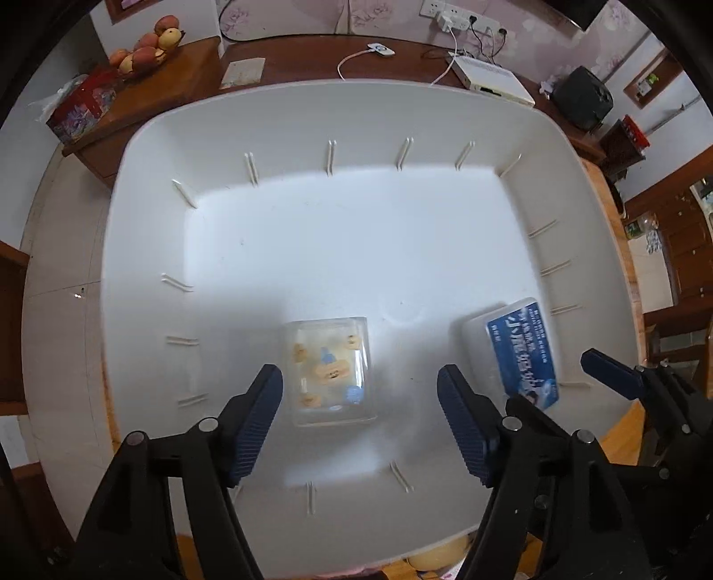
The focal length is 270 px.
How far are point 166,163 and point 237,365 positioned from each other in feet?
0.465

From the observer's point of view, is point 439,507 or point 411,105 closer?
point 439,507

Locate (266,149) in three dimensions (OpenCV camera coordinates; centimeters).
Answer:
(-6.2, -10.2, 15.9)

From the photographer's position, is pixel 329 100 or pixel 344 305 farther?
pixel 344 305

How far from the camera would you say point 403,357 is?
180 mm

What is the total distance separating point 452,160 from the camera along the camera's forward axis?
212 mm

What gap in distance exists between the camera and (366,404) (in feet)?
0.476

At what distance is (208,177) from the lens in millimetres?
165

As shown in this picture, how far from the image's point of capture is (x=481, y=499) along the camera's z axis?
0.332 feet

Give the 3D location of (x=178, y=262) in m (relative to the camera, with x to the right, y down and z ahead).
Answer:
(-0.122, -0.025, 0.156)

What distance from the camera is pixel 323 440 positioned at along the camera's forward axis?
0.162 meters

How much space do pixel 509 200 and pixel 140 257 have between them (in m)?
0.295

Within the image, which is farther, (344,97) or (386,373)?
(386,373)

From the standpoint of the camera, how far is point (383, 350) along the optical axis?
17.9cm

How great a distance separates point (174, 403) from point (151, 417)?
0.025 m

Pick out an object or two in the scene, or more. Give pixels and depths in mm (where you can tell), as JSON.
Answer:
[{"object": "clear box", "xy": [329, 371]}, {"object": "white bin", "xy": [312, 116], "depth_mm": 142}]

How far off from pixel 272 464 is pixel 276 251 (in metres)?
0.146

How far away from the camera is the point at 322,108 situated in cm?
13.7
